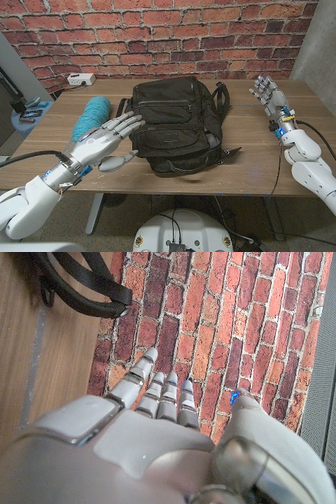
farther target (the point at (325, 426), the black strap near (86, 279)): point at (325, 426)
the point at (311, 444) z distance from camera (millimeters): 1116
depth of the point at (149, 311) (millimeters): 539
the point at (49, 395) depth from viewpoint (millimeters): 305
the point at (167, 301) camera range (millimeters): 544
